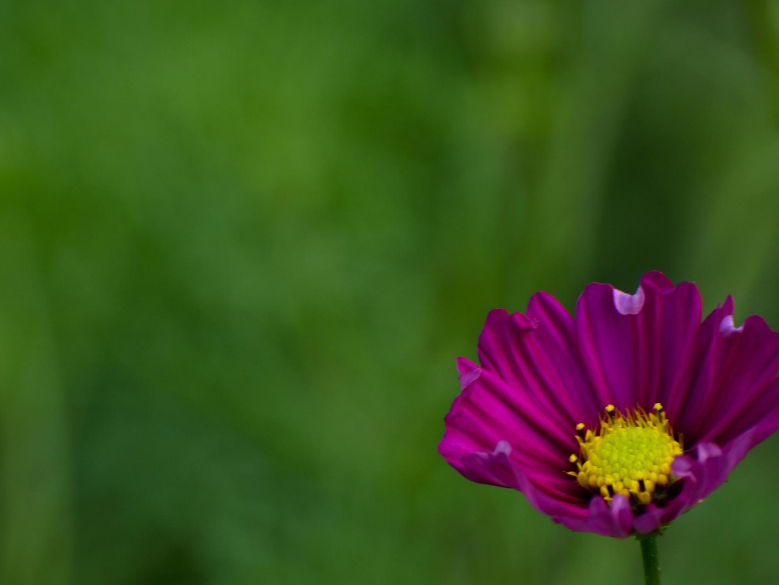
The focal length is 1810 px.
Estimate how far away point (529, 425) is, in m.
0.264
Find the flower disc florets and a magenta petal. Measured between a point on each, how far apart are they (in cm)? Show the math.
Flower disc florets: pixel (626, 454), depth ~ 25.8 cm
Magenta petal: pixel (669, 336), depth ~ 26.0 cm
Difference in the image plane ~ 1.8 cm
Depth difference = 26.0 - 25.8 = 0.2 cm
Straight-line distance = sqrt(difference in the image plane**2 + depth difference**2) = sqrt(1.8**2 + 0.2**2) = 1.8 cm
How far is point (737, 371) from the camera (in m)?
0.251
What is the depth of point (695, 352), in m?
0.258
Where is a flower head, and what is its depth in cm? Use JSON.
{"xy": [618, 403], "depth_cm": 26.5}
